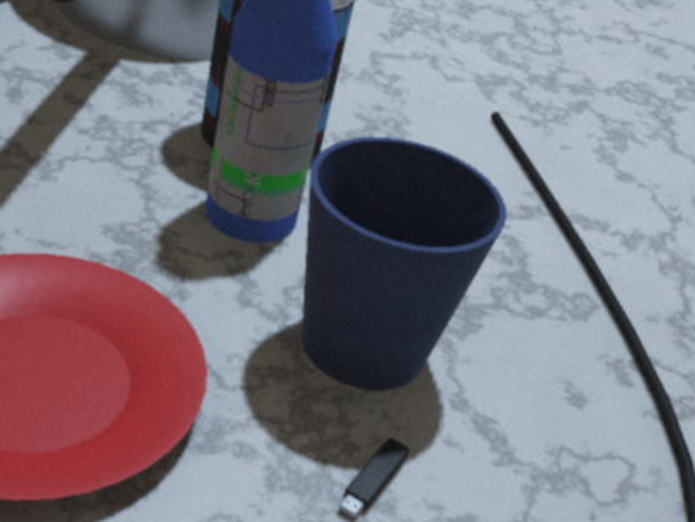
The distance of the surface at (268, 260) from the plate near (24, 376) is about 15 cm.
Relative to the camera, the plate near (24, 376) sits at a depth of 43 cm.
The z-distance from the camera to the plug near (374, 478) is 43 cm.
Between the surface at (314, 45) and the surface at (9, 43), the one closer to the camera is the surface at (314, 45).
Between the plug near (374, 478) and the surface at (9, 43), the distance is 40 cm.
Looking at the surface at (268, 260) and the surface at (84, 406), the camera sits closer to the surface at (84, 406).
